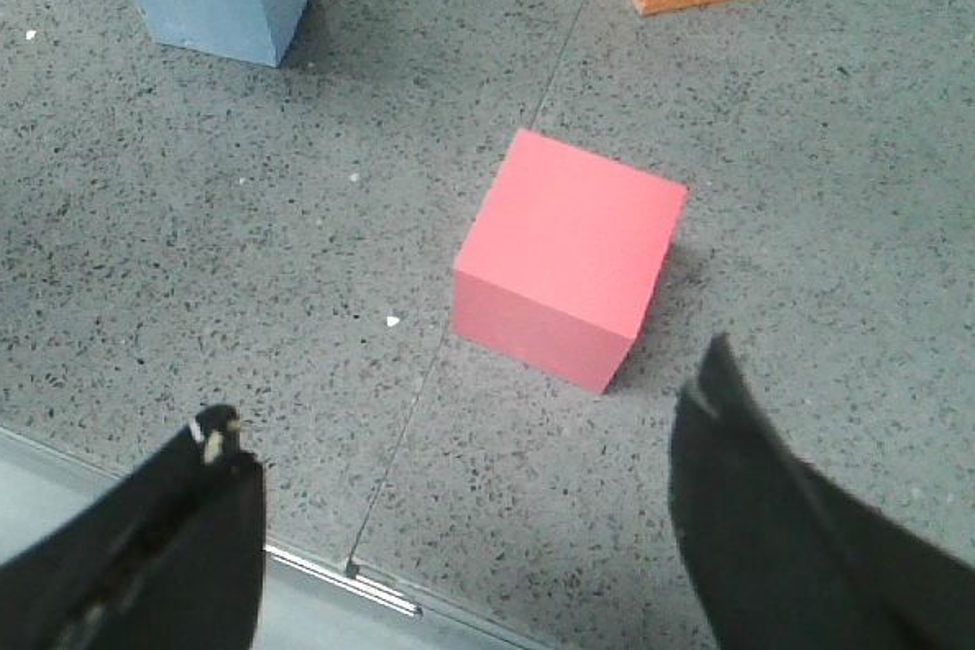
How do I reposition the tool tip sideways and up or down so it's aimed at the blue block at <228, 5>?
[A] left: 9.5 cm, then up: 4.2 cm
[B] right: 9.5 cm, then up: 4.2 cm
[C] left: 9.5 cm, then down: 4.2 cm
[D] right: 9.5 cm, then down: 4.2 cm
A
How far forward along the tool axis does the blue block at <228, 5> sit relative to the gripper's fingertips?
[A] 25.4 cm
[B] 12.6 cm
A
